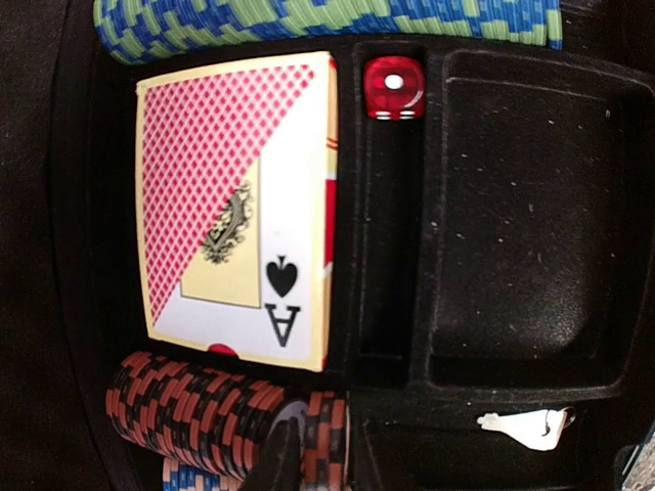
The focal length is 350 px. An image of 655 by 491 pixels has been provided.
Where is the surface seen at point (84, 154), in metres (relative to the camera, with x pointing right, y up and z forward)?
(-0.076, 0.030, 0.094)

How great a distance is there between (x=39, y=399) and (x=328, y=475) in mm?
112

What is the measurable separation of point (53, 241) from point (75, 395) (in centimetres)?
6.3

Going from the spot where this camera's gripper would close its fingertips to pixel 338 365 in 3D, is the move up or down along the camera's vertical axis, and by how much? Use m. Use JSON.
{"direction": "up", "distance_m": 0.018}

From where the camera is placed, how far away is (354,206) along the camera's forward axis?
99mm

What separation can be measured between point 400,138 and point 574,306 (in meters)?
0.081

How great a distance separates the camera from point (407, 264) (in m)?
0.108

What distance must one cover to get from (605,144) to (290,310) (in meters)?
0.115

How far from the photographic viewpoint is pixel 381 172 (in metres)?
0.105

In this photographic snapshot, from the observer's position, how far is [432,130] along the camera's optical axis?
89mm

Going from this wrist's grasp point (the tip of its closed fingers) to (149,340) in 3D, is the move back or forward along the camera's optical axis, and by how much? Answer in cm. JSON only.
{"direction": "forward", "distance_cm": 2.3}

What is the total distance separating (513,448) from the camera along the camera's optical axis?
0.345 ft

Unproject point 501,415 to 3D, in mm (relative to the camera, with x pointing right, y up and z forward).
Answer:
(67, -62, 107)

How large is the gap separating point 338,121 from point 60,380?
139 mm

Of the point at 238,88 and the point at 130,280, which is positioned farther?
the point at 130,280

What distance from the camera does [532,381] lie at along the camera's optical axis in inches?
3.55

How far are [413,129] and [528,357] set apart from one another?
8.5 centimetres

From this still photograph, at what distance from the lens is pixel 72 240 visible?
3.95 inches

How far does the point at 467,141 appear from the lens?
3.84 inches

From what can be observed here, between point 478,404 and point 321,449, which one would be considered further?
point 478,404

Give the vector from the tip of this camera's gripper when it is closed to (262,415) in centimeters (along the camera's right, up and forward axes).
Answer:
(-1.9, 0.4, 0.3)

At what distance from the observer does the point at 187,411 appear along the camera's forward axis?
0.318 feet

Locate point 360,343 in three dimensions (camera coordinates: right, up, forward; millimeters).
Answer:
(14, -32, 113)

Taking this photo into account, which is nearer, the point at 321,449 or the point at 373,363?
the point at 321,449

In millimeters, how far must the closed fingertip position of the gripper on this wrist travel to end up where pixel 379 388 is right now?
21
